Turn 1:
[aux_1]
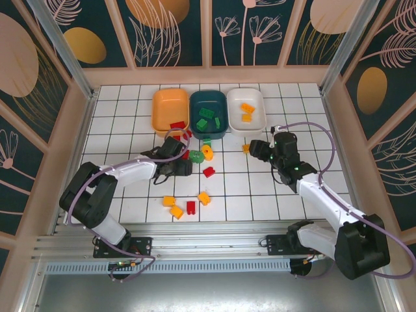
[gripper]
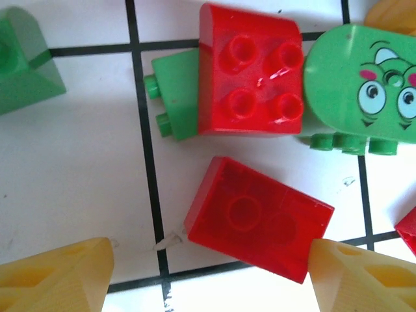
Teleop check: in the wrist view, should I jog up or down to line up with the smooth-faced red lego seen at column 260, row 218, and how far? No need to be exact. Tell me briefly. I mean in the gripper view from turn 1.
Roughly 11 millimeters up.
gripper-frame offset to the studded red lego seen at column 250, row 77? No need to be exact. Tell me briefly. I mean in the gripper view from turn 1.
About 12 millimeters to the right, 59 millimeters up and 14 millimeters forward.
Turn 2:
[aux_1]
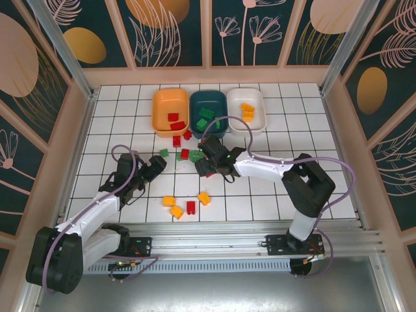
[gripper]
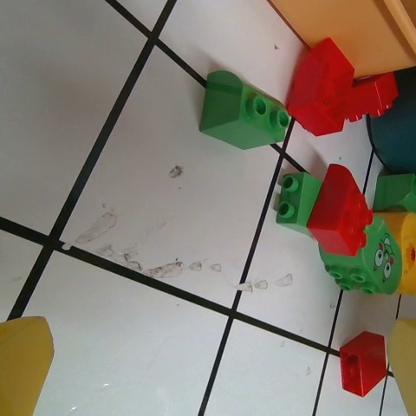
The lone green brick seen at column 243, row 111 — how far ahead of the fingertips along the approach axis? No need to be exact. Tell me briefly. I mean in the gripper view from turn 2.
85 millimeters in the pointing direction.
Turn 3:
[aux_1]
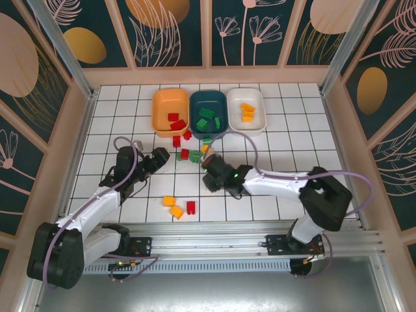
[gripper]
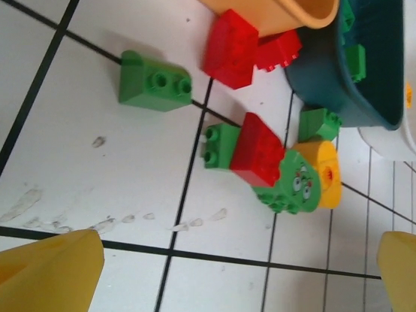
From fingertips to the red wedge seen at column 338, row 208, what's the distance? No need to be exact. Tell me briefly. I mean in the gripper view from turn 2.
The fingertips are 126 millimeters from the red wedge seen at column 338, row 208.
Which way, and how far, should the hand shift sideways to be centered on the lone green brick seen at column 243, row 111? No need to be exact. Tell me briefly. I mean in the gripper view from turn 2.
Probably 10 millimeters to the right.
